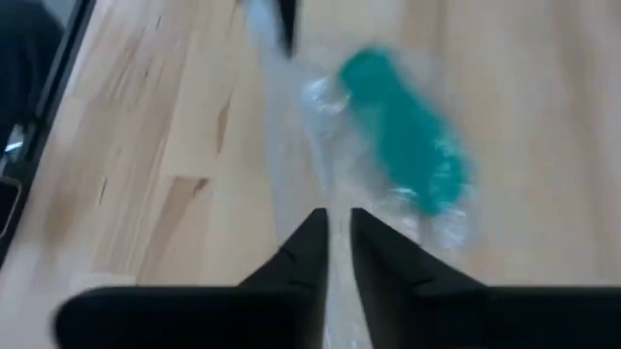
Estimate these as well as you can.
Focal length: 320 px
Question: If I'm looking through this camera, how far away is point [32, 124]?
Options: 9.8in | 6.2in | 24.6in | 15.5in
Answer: 9.8in

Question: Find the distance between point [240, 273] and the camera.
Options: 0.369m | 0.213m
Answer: 0.213m

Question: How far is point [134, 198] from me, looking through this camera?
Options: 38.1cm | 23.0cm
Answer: 23.0cm

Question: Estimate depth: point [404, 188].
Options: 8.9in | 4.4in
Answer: 8.9in

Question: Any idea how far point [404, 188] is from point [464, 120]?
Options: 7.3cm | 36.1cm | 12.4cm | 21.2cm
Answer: 7.3cm

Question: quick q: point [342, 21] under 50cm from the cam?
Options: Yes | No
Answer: Yes

